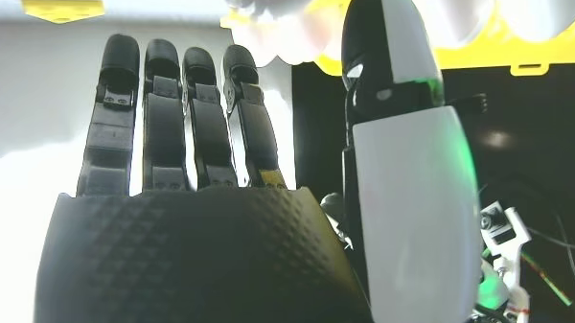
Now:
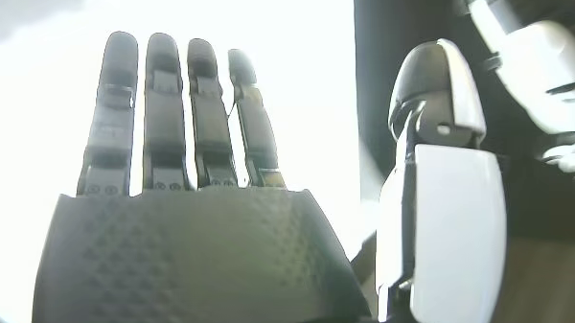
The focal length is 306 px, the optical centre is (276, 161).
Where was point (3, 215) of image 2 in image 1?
out of view
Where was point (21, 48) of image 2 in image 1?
[17, 156]
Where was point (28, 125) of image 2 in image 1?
[0, 221]
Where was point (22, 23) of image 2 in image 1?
[25, 137]
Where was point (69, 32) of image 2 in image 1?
[62, 147]
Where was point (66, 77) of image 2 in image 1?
[49, 182]
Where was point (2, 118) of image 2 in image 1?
out of view
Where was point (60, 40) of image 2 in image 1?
[53, 153]
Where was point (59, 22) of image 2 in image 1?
[57, 139]
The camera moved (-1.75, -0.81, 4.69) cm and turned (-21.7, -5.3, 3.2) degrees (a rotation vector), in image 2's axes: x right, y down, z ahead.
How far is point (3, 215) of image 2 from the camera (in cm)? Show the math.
Match in image 1: out of view, so can't triangulate
Depth ≈ 27.9 cm
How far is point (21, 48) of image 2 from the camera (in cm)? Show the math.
Match in image 1: (17, 156)
Lens distortion: too large to triangulate
Depth ≈ 24.1 cm
